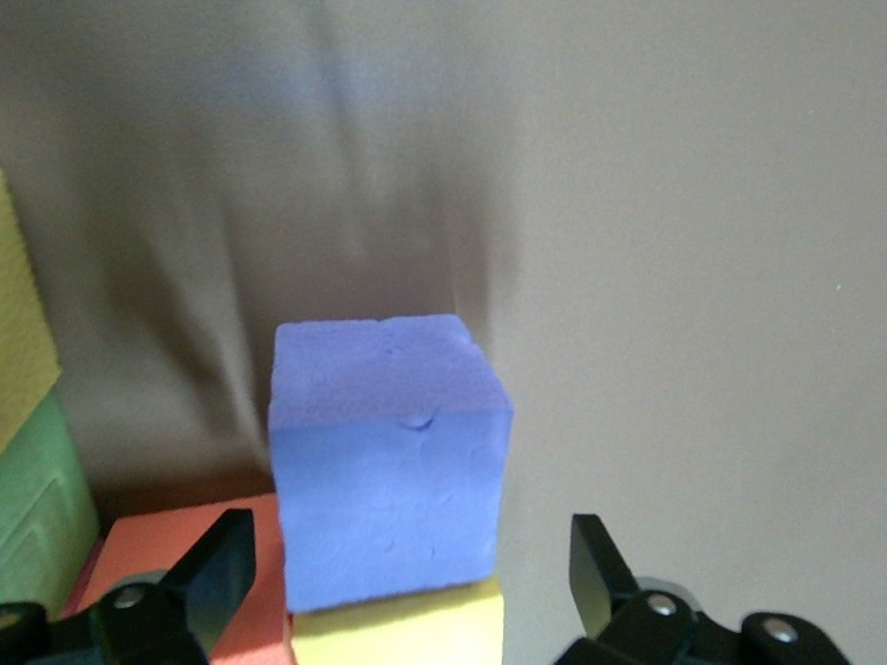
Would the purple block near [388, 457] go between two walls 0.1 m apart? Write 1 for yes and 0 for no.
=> 1
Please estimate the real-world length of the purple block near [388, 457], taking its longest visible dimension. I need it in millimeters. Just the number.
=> 79
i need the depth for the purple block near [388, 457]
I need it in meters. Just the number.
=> 0.125
